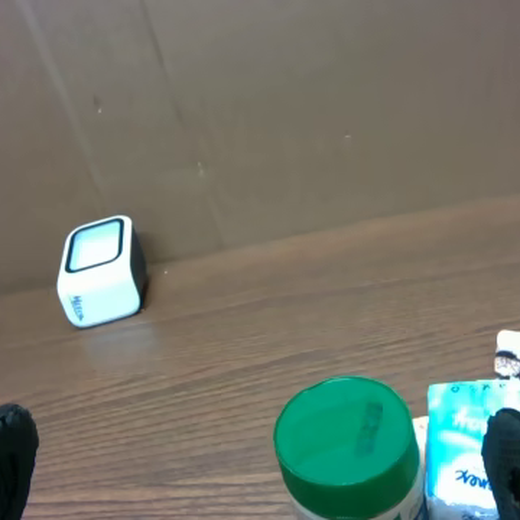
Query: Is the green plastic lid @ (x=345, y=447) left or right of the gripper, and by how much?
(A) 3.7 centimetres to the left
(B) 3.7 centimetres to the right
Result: (B)
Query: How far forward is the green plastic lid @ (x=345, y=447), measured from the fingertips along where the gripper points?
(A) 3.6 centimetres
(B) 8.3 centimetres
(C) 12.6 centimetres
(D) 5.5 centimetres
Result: (B)
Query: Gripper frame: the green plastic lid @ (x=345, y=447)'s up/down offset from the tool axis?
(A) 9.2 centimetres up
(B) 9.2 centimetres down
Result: (B)
